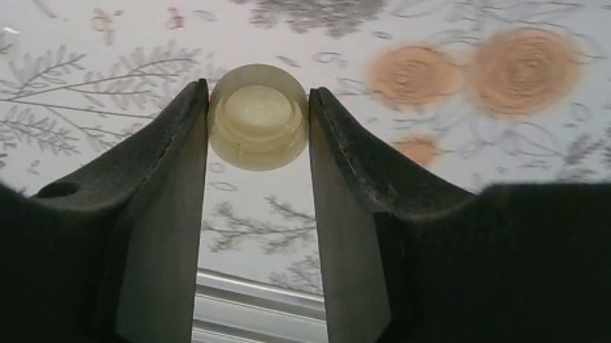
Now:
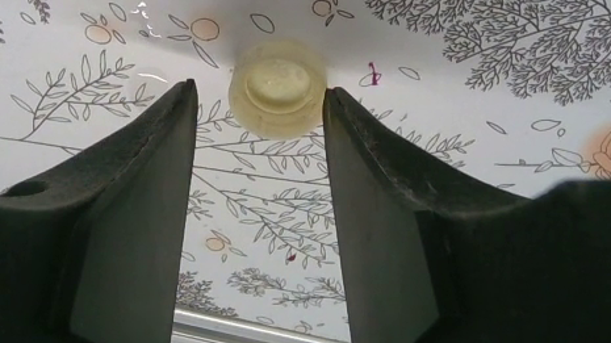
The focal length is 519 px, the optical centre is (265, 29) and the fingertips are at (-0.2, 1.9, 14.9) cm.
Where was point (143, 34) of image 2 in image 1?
out of view
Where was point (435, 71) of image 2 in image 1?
[224, 13]
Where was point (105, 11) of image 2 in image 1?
out of view
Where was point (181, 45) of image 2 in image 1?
out of view
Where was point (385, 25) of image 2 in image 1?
out of view
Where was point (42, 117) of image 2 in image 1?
out of view
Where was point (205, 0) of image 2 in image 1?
out of view
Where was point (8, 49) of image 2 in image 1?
out of view
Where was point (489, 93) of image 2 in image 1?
[273, 31]
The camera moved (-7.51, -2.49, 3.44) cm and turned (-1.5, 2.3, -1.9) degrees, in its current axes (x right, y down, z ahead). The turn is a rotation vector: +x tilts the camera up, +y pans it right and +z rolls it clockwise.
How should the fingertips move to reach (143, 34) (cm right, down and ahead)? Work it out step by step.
Same point in image 1: out of view, so can't triangulate
Depth ≈ 16.0 cm
Right of the camera = (x − centre x) × depth / focal length = (143 − 265) × 16.0 / 519 = -3.8 cm
Down from the camera = (y − centre y) × depth / focal length = (34 − 29) × 16.0 / 519 = 0.2 cm
Offset = (right, down, depth) − fingertips = (-3.8, 0.2, 16.0) − (-0.2, 1.9, 14.9) = (-3.6, -1.7, 1.1) cm
Is that point where the fingertips would close? no
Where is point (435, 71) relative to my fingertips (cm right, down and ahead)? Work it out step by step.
Same point in image 1: (224, 13)
Lens distortion: small
Corrected for the turn = (224, 13) rotated by (1.5, -2.3, 1.9) degrees = (204, -2)
Parallax in x = 204 − 435 = -231 px
Pixels from centre = 204 − 265 = -61 px
Depth = (focal length × move right − pixels from centre × move ahead) / parallax = (519 × (-7.51) − (-61) × 3.44) / (-231) = (-3897.69 − (-209.84)) / (-231) = -3687.85 / (-231) = 16.0 cm
Right of the camera = (x − centre x) × depth / focal length = (435 − 265) × 16.0 / 519 = 5.2 cm
Down from the camera = (y − centre y) × depth / focal length = (71 − 29) × 16.0 / 519 = 1.3 cm
Offset = (right, down, depth) − fingertips = (5.2, 1.3, 16.0) − (-0.2, 1.9, 14.9) = (5.4, -0.6, 1.1) cm
Is that point where the fingertips would close? no
